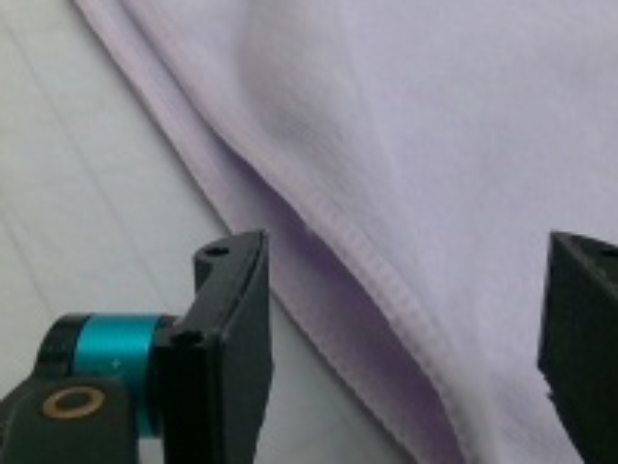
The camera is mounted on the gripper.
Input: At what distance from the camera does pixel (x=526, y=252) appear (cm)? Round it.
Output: 17 cm.
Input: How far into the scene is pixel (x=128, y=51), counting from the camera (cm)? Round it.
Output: 17 cm.
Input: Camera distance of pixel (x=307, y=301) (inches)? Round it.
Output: 5 in.
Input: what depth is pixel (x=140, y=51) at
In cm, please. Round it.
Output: 17 cm.
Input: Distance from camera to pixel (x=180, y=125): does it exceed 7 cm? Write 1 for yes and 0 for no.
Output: 1
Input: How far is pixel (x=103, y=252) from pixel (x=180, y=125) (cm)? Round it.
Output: 4 cm.
